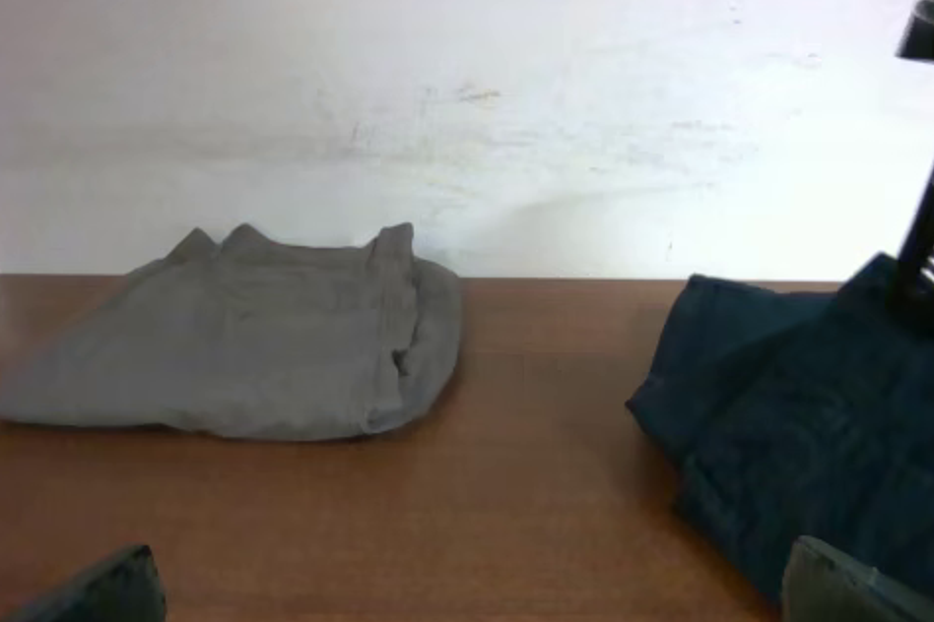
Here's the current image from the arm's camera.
Q1. Give me the depth of the navy cloth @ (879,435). (in m) Digits only.
A1. 0.284

Q2. Is the navy cloth left or right of the robot hand?
A2. right

